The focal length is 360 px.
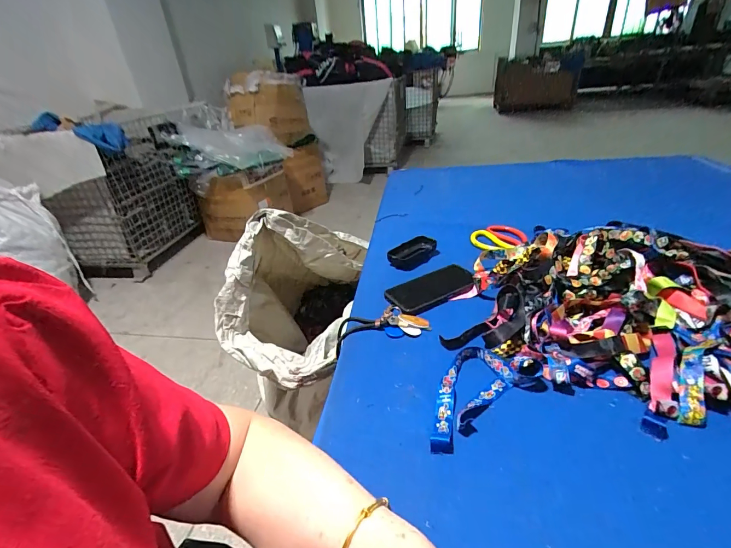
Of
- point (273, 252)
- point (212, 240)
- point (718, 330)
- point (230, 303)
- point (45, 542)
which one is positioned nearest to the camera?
point (45, 542)

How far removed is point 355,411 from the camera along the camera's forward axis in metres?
0.440

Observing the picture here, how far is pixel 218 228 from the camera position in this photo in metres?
2.556

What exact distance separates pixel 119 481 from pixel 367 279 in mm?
747

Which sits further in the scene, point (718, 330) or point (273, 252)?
point (273, 252)

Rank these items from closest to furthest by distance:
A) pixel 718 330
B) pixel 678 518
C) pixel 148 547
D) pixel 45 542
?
pixel 45 542
pixel 148 547
pixel 678 518
pixel 718 330

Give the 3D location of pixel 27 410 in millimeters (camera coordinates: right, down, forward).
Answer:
(-178, 72, 192)

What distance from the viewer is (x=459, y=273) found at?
67.2cm

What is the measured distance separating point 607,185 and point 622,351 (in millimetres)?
1024

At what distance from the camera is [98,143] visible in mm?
1855

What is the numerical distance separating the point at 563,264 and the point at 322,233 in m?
0.612

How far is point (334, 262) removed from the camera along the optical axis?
1.041 metres

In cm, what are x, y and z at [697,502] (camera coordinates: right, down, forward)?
(30.1, 20.7, 33.0)

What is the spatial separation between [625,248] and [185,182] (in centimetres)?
249.3

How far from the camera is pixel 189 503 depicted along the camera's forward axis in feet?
1.015

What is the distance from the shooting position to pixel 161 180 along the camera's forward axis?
244.4 centimetres

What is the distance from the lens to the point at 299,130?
8.644 ft

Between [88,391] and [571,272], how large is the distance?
0.617m

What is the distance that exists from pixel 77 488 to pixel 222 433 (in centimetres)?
12.7

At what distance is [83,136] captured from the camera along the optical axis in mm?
1830

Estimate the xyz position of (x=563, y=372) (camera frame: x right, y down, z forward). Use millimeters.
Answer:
(238, 118, 437)

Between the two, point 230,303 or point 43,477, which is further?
point 230,303

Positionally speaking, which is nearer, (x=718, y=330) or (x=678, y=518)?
(x=678, y=518)
